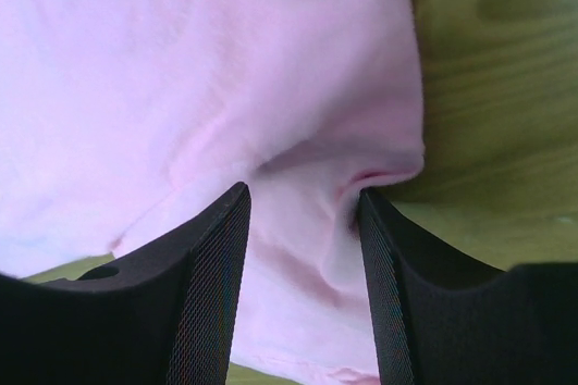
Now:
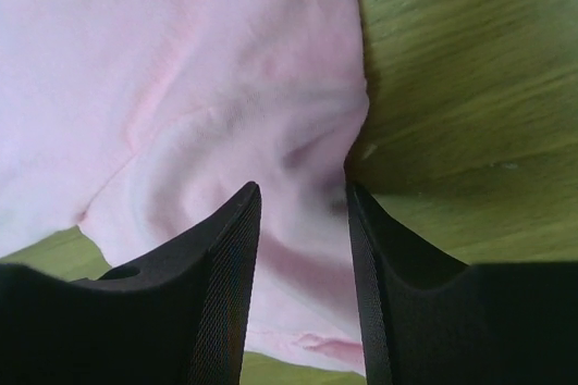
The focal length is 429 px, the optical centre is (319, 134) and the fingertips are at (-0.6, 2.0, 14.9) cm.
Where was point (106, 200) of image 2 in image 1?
[141, 230]
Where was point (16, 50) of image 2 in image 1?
[58, 88]
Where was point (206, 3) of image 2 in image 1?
[255, 56]
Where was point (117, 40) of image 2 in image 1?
[161, 85]
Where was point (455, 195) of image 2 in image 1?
[503, 242]
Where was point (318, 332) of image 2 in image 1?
[356, 367]
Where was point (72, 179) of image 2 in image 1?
[108, 210]
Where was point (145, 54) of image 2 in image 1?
[190, 100]
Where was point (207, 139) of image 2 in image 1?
[256, 183]
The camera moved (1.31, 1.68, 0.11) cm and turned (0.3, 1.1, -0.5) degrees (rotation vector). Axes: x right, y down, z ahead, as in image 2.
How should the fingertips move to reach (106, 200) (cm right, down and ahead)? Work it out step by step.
In image 1: (141, 230)
Lens distortion: small
With the camera's turn undone = (141, 230) rotated by (-0.3, -1.1, 0.5) degrees = (130, 232)
Parallax in y = 232 − 200 = 32 px
Pixels from centre = 232 − 134 = 98 px
Depth = (focal length × move down − pixels from centre × move ahead) ÷ parallax = (429 × 1.68 − 98 × 0.11) ÷ 32 = (720.72 − 10.78) ÷ 32 = 709.94 ÷ 32 = 22.2 cm
Right of the camera ≈ -11.2 cm
Down from the camera ≈ 3.4 cm
From the fingertips = (right, down, depth) − fingertips = (-11.2, 3.4, 22.2) − (-0.6, 2.0, 14.9) = (-10.6, 1.4, 7.3) cm
Is that point where the fingertips would close? no
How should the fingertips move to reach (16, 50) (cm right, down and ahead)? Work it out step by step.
In image 1: (58, 88)
Lens distortion: small
With the camera's turn undone = (58, 88) rotated by (-0.3, -1.1, 0.5) degrees = (47, 87)
Parallax in y = 87 − 50 = 37 px
Pixels from centre = 87 − 134 = -47 px
Depth = (focal length × move down − pixels from centre × move ahead) ÷ parallax = (429 × 1.68 − (-47) × 0.11) ÷ 37 = (720.72 − (-5.17)) ÷ 37 = 725.89 ÷ 37 = 19.6 cm
Right of the camera ≈ -14.1 cm
Down from the camera ≈ -3.9 cm
From the fingertips = (right, down, depth) − fingertips = (-14.1, -3.9, 19.6) − (-0.6, 2.0, 14.9) = (-13.5, -5.9, 4.7) cm
Is that point where the fingertips would close? no
